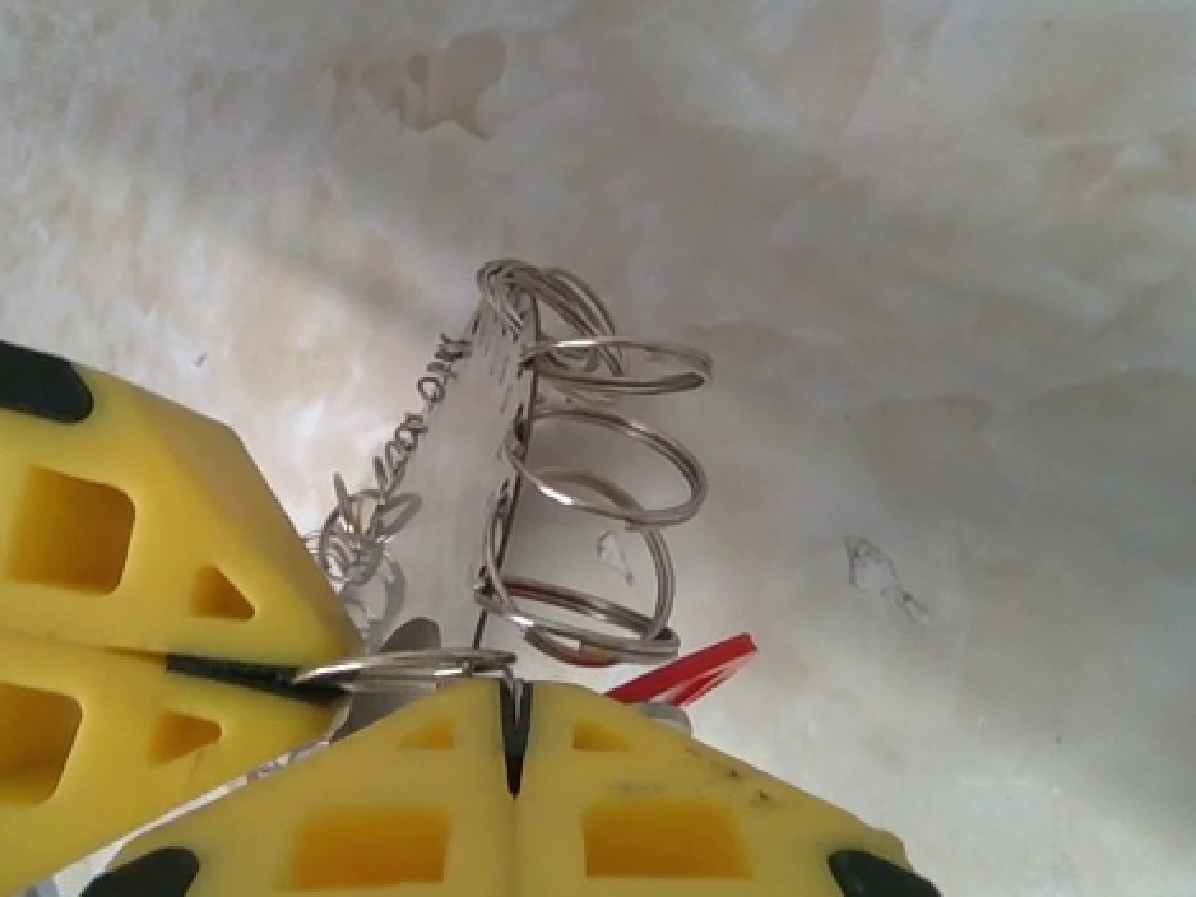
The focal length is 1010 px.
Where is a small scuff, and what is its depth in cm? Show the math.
Pixel: (873, 574)
Edge pixels: (845, 545), (923, 623)
Size in the image = √((923 − 845)² + (623 − 545)²) = 110 px
Real size ≈ 1.6 cm
Depth = focal length × real size ÷ size in the image = 1010 × 1.6 ÷ 110 = 14.7 cm
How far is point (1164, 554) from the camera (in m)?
0.128
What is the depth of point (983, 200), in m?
0.154
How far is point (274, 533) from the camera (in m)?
0.103
